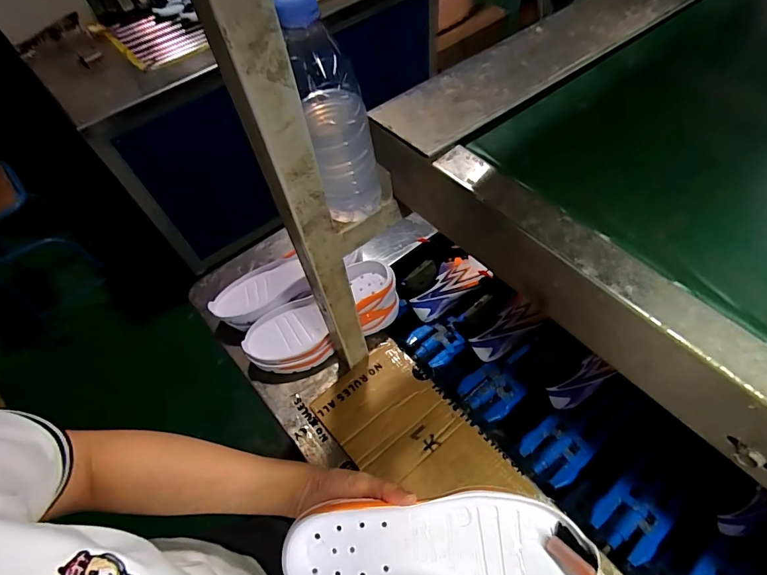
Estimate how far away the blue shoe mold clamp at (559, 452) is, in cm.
64.5
